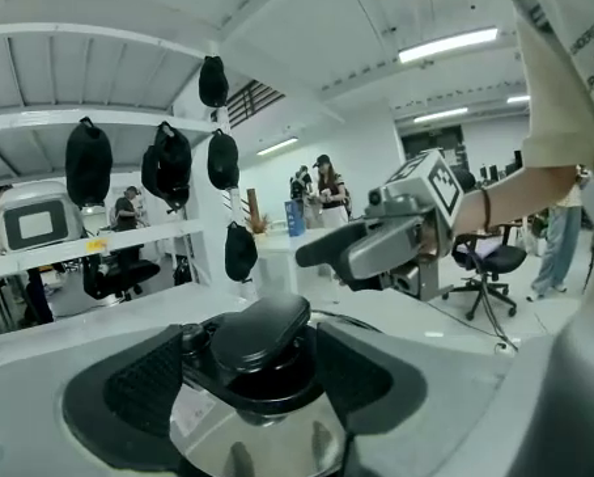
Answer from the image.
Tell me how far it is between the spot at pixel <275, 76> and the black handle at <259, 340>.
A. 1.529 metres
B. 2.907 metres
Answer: B
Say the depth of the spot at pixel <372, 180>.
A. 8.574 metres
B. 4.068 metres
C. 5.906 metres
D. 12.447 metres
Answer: B
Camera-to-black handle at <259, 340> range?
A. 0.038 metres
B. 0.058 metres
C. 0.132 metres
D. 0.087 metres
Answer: C
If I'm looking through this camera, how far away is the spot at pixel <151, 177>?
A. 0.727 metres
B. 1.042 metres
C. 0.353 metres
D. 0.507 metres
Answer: D
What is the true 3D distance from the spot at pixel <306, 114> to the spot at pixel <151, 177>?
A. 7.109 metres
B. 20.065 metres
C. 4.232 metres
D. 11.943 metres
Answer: C
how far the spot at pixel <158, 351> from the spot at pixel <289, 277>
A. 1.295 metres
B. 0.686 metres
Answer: A
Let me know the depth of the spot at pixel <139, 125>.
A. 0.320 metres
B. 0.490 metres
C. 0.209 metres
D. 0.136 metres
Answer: B
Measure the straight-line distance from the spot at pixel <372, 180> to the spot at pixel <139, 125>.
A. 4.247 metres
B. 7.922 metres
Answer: A
